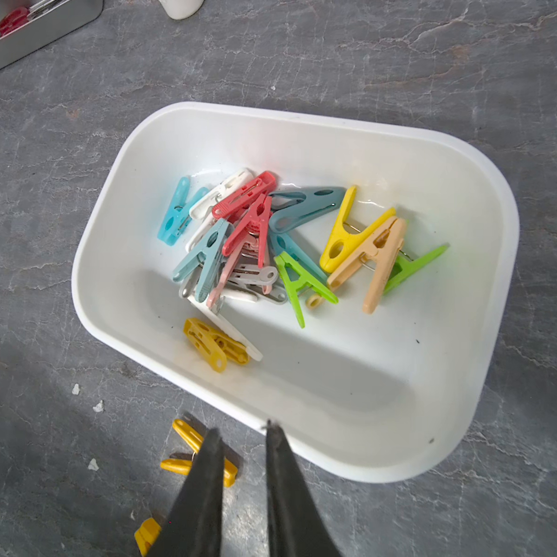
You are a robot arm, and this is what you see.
If the yellow clothespin at (x=173, y=465) were moved to the other side of the red clothespin at (x=263, y=184), which way would it travel in the picture, left or right?
Right.

From the wrist camera's view, on which side of the gripper, left or right, could another object sit while sharing the yellow clothespin at (x=173, y=465)'s side?
Left.

If I widen the canvas only on the side where the green clothespin at (x=307, y=281) lies relative to the gripper, do I extend the right or left edge?
Right.

Once the picture is rotated 180 degrees, which would have the larger top-origin y pixel value, the red clothespin at (x=263, y=184) or the green clothespin at (x=307, y=281)?
The red clothespin.

Cropping in from just one edge, from which edge, top or bottom, would the green clothespin at (x=307, y=281) survive longer than the red clothespin at (x=263, y=184)?
Top.

